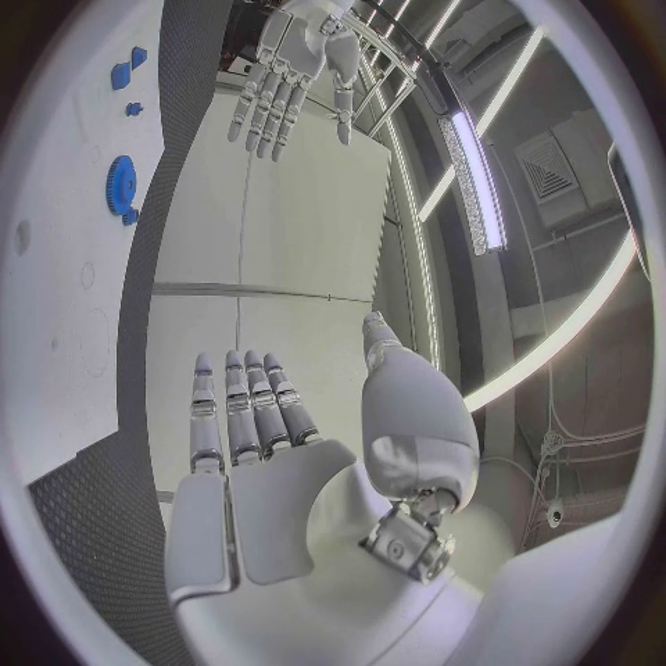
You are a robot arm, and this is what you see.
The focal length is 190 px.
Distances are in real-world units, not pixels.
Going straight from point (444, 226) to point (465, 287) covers 0.6 m.
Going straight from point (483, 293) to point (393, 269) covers 1.0 m.
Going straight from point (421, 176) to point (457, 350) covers 1.6 m.
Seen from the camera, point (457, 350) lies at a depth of 1.7 m.
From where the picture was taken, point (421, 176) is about 1.7 m away.
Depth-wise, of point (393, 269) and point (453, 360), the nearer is point (453, 360).
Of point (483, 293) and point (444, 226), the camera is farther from point (444, 226).
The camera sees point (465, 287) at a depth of 1.6 m.
